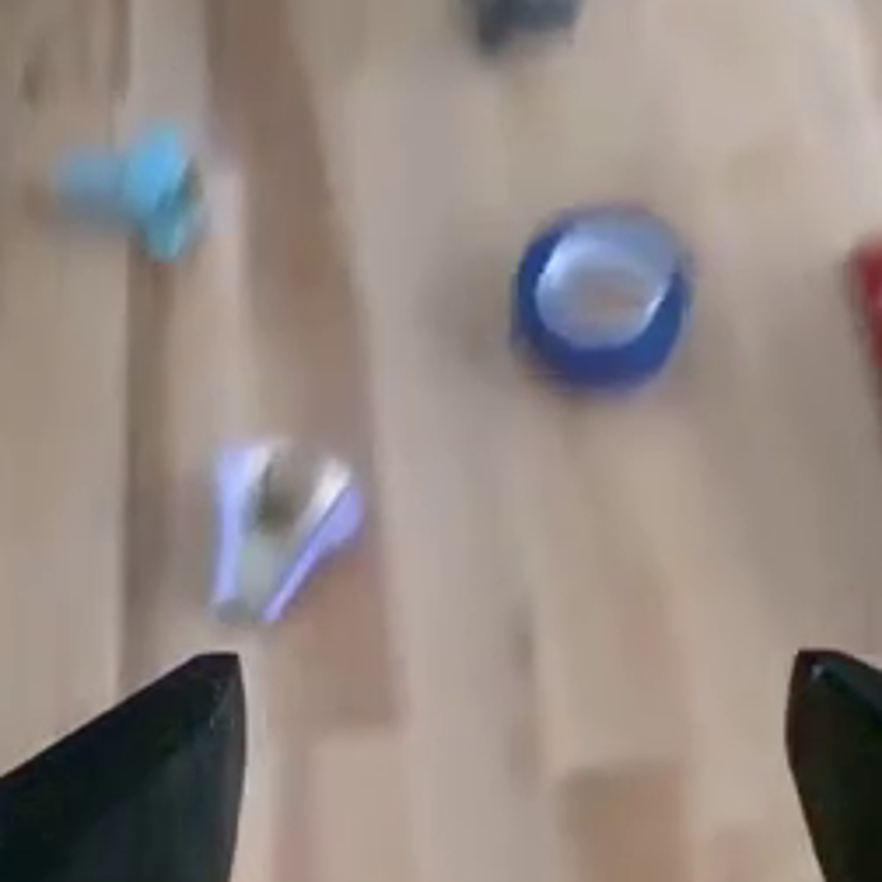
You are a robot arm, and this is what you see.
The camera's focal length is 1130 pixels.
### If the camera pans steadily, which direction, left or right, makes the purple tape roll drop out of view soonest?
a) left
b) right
a

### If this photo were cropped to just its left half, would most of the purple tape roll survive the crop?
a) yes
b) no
b

